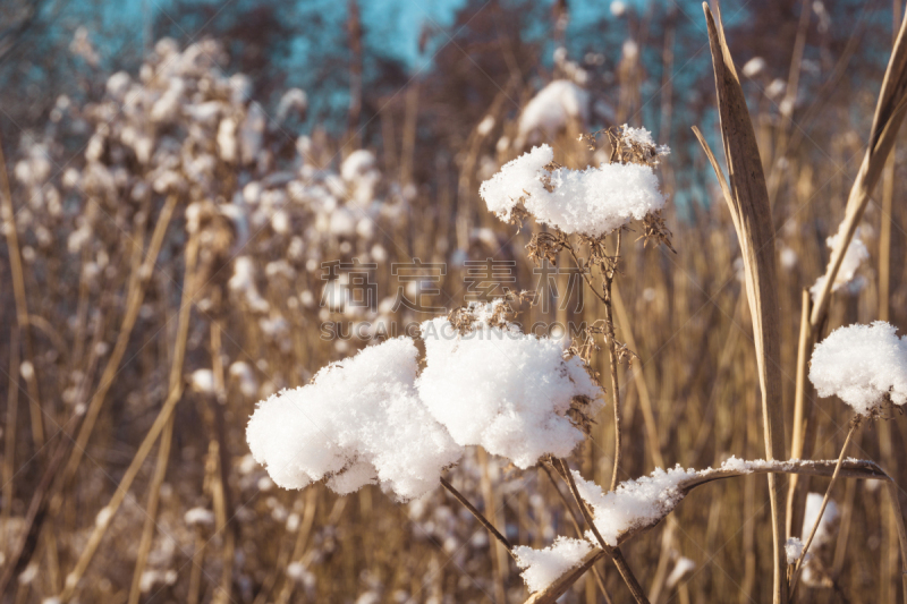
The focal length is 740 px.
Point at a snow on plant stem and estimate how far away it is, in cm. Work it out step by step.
Position in the image: (426, 409)
Endpoints: (249, 447), (586, 372)
Size in pixels = sqrt((586 - 249)^2 + (447 - 372)^2) = 345 px
Real size ≈ 10.6 cm
Distance from the camera = focal length * real size / size in pixels = 740 * 10.6 / 345 = 22.7 cm
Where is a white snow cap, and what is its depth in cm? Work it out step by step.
Position in the image: (355, 428)
Endpoints: (246, 435), (443, 428)
Size in pixels = sqrt((443 - 246)^2 + (435 - 428)^2) = 197 px
Real size ≈ 6.2 cm
Distance from the camera = focal length * real size / size in pixels = 740 * 6.2 / 197 = 23.3 cm
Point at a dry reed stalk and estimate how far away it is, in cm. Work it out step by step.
Position in the image: (732, 474)
Endpoints: (525, 603), (882, 470)
Size in pixels = sqrt((882 - 525)^2 + (603 - 470)^2) = 381 px
Real size ≈ 11.2 cm
Distance from the camera = focal length * real size / size in pixels = 740 * 11.2 / 381 = 21.8 cm
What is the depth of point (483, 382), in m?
0.214
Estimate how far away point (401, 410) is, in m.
0.234
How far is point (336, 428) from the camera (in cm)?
23.1
